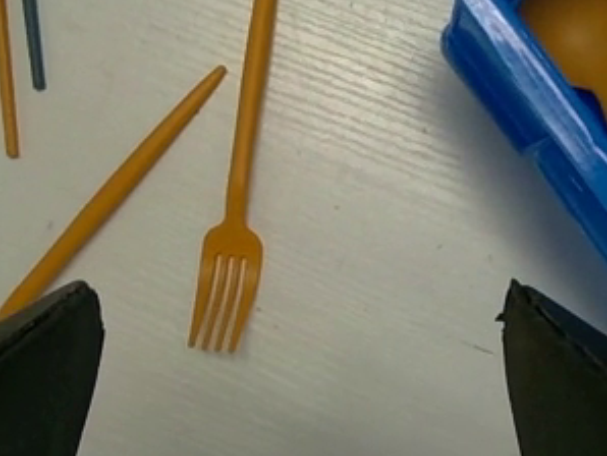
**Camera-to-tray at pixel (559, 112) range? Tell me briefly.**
About 21.0 cm from the camera.

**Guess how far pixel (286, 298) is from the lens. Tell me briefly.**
Estimated at 30.2 cm.

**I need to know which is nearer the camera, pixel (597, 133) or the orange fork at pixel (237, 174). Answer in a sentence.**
The nearer one is pixel (597, 133).

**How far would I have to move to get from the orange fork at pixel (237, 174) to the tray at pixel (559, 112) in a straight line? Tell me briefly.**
Just about 13.1 cm.

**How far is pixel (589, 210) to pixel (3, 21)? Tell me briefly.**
Around 23.3 cm.

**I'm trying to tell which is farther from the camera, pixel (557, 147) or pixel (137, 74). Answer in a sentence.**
It's pixel (137, 74).

